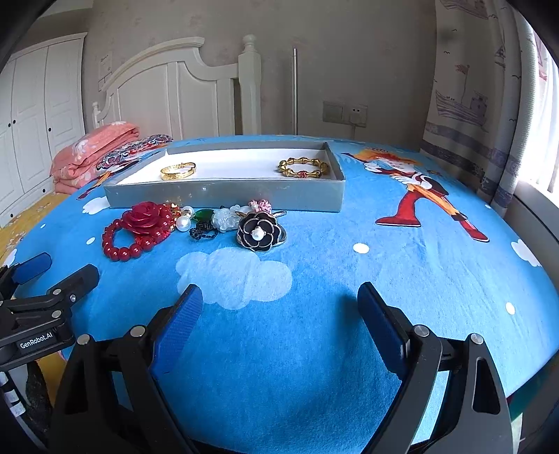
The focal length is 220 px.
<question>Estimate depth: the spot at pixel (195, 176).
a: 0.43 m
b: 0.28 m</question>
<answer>b</answer>
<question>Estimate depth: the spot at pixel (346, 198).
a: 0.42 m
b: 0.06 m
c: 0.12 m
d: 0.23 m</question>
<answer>d</answer>
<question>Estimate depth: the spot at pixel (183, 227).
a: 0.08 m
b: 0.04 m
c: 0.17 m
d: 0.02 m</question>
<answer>c</answer>
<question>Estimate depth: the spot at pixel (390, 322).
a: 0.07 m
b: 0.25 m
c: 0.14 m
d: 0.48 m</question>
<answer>a</answer>
